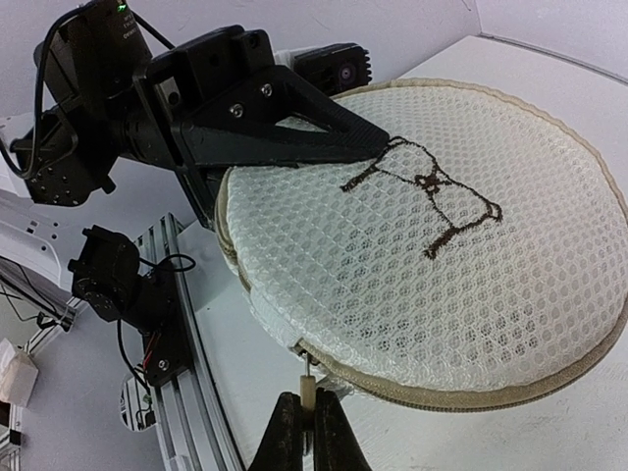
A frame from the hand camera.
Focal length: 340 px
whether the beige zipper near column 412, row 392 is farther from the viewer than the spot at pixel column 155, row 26 no
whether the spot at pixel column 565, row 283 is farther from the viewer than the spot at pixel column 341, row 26 no
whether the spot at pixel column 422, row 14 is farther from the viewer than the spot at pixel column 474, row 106 yes
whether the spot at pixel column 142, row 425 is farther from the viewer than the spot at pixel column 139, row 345 no
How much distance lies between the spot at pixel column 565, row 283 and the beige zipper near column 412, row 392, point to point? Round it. approximately 6 cm
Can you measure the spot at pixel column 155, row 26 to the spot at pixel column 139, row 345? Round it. approximately 45 cm
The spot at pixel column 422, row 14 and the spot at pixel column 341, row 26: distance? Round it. approximately 18 cm
